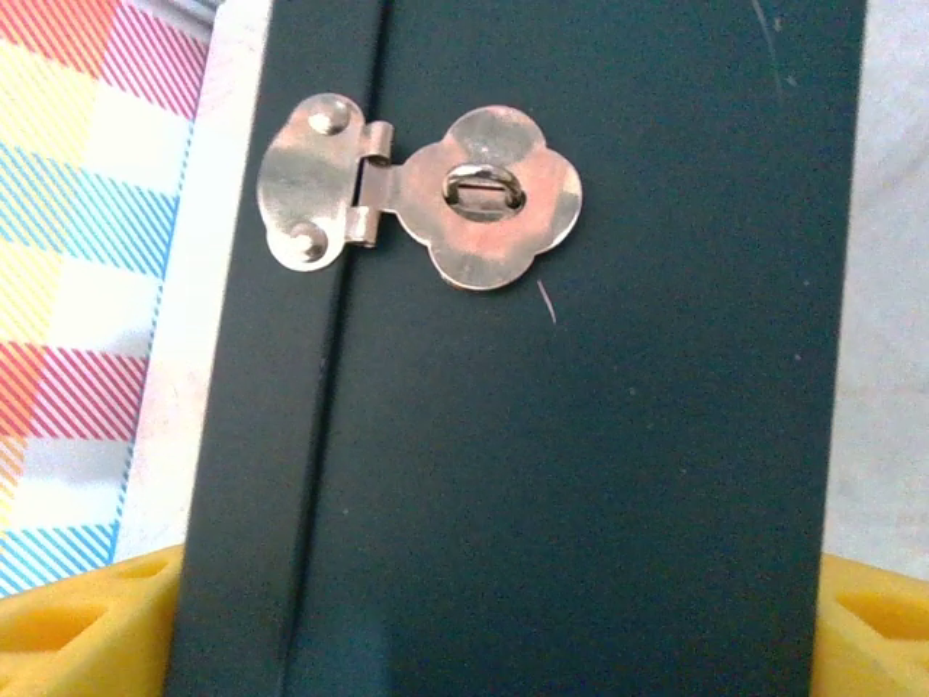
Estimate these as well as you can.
How far is the silver clover-shaped hasp near 436,196 from the end of the gripper fingers in millimeters? Tell me briefly.
58 mm from the fingertips.
How far is the small staple near 484,186 from the end of the gripper fingers in millimeters? Tell me briefly.
59 mm from the fingertips.
